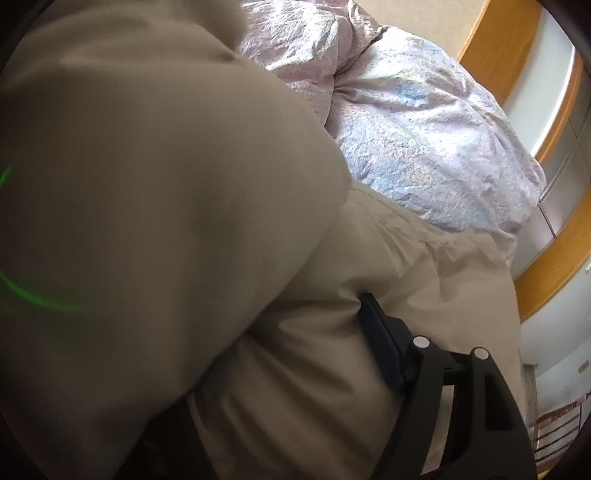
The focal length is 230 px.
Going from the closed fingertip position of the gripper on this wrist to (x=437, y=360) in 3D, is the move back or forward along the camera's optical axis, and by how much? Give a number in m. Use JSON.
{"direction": "back", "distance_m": 0.069}

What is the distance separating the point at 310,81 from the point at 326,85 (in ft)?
0.133

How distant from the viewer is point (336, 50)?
0.865 ft

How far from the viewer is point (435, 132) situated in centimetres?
30.2

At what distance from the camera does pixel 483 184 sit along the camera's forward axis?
292mm

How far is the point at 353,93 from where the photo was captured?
320 millimetres

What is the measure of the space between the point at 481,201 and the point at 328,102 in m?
0.321

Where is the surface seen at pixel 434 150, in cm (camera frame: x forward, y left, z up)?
(29.8, -22.8, 14.8)

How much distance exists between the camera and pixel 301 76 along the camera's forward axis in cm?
27.8

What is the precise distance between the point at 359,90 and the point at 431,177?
190mm

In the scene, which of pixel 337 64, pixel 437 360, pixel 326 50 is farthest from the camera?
pixel 337 64

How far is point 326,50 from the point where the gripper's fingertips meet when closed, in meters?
0.358

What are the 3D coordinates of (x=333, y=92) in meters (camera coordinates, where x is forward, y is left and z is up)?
(0.330, -0.068, 0.258)

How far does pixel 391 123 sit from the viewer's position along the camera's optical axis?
0.305 meters

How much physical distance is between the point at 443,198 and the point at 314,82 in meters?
0.286

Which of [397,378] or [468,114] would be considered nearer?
[397,378]

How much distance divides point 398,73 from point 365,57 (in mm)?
70

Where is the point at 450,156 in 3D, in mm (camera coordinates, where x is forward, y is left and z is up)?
(291, -257, 139)

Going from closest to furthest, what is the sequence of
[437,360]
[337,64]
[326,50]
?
[437,360] → [326,50] → [337,64]

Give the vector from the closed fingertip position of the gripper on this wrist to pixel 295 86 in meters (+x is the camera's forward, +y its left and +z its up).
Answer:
(0.146, 0.000, 0.262)

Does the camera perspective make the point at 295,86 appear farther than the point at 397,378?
Yes

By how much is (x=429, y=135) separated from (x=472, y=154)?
0.087 m

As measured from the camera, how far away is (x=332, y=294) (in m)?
0.095

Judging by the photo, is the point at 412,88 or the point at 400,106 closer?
the point at 412,88

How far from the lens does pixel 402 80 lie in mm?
269

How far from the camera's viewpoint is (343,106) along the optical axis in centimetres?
32.0
